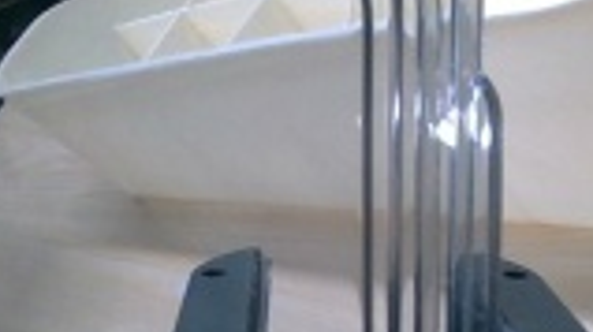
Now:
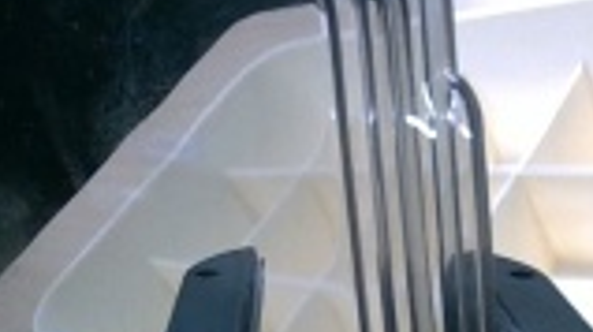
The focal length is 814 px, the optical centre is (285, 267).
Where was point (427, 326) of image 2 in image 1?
moved
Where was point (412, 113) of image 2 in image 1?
moved
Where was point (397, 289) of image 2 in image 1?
moved
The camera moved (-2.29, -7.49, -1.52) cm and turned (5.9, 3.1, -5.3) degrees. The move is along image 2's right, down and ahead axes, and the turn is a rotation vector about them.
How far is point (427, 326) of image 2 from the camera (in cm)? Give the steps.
Same point in image 1: it moved, so can't triangulate
Estimated depth ≈ 8.8 cm
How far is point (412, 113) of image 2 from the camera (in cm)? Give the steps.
Same point in image 1: it moved, so can't triangulate
Estimated depth ≈ 8.5 cm
